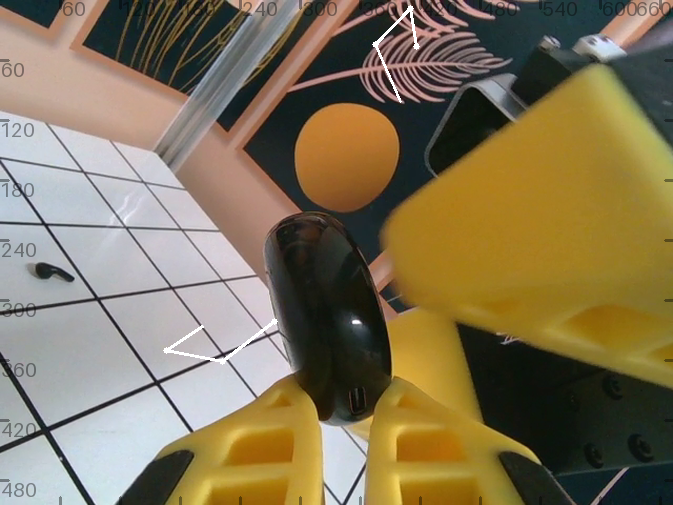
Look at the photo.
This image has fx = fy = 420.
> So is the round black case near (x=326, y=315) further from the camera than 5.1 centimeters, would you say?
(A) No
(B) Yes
B
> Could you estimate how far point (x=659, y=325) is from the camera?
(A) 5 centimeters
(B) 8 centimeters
A
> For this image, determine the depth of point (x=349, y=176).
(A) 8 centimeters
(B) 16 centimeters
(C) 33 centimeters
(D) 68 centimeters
D
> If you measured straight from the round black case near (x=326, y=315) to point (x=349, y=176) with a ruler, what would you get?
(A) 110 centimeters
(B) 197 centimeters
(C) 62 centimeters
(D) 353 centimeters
C
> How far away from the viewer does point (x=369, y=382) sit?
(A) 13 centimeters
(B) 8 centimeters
B
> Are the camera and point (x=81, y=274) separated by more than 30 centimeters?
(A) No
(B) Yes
B
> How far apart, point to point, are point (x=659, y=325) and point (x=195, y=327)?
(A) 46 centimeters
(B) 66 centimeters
A
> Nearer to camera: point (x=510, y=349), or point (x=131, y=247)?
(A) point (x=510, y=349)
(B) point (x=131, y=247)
A
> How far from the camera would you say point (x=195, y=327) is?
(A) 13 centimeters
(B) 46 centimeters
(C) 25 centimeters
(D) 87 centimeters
B
